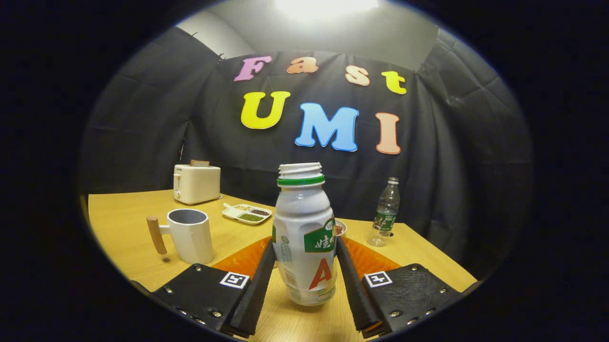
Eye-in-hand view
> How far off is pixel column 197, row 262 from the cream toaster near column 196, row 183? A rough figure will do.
Roughly 19 in
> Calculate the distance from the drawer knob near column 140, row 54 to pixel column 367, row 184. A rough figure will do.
No drawer knob visible
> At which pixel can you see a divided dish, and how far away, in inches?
column 248, row 213, 20 in
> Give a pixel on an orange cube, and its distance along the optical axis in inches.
Not in the image
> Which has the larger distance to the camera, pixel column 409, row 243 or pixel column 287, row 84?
Pixel column 287, row 84
